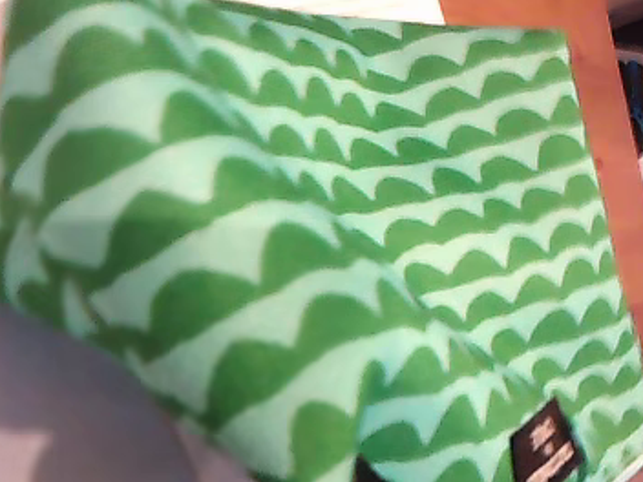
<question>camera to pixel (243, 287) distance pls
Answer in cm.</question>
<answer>10.3 cm.</answer>
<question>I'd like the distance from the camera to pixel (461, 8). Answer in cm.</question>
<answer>36.8 cm.</answer>
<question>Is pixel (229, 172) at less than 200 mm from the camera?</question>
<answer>Yes.</answer>
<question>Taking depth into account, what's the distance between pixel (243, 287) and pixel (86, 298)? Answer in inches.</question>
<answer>0.9 in.</answer>
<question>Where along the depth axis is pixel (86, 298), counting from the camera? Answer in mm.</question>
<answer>107 mm.</answer>
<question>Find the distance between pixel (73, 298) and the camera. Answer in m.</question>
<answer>0.109 m.</answer>
